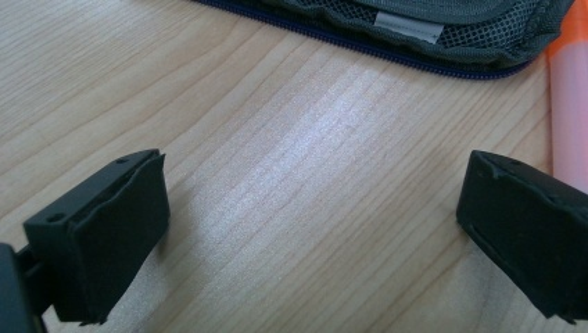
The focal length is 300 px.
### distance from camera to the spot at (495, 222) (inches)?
approx. 2.4 in

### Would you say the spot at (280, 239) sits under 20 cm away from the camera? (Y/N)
Y

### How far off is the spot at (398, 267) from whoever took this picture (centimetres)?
approx. 9.2 cm

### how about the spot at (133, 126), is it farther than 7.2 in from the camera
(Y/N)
N

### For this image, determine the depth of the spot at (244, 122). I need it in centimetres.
approx. 11.1 cm

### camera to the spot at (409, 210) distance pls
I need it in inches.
approx. 3.9 in

